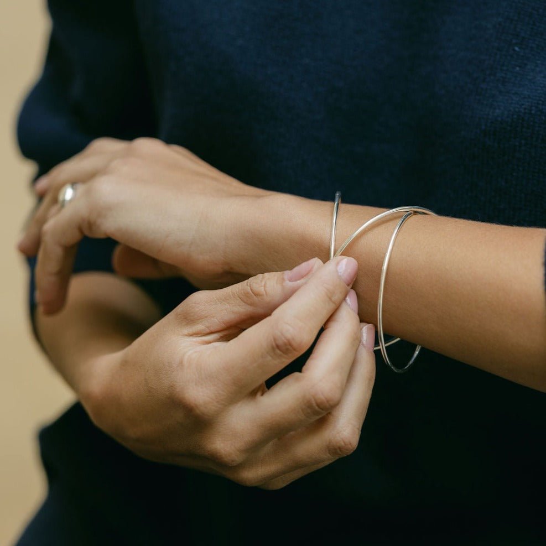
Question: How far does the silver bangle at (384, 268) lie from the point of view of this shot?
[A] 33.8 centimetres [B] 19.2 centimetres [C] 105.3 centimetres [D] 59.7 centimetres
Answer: A

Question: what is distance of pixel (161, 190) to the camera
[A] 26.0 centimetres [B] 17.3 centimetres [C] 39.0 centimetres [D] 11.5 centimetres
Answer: C

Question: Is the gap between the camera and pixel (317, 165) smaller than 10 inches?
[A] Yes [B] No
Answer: B

